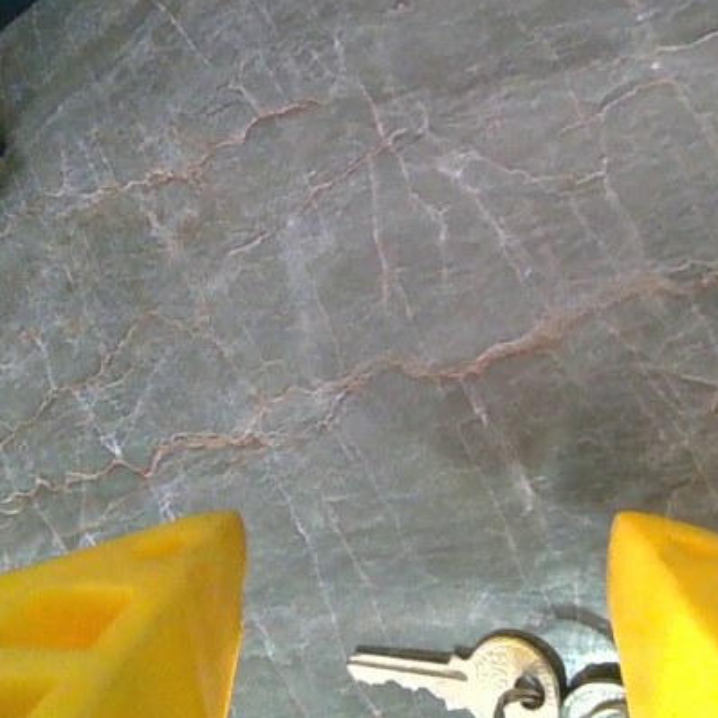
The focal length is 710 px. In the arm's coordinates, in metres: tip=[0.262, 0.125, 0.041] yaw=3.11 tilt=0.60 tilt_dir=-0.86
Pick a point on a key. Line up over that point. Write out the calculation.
Key: pixel (464, 675)
Where the gripper would land: (495, 487)
Error right in the image ≈ -0.005 m
Error up in the image ≈ -0.033 m
Image right, in the arm's axes = (cos(yaw), sin(yaw)) = (cos(3.11), sin(3.11)) = (-1.000, 0.032)
Image up, in the arm's axes = (-sin(yaw), cos(yaw)) = (-0.032, -1.000)
Move = error right × image right + error up × image up = -0.005 × (-1.000, 0.032) + (-0.033) × (-0.032, -1.000) = (0.006, 0.033) m
New position = tip + move = (0.262, 0.125) + (0.006, 0.033) = (0.268, 0.158) m
Distance to move = √(0.006² + 0.033²) = 0.034 m
Already lined up (within 0.02 m)? 0.034 ≥ 0.02, so no
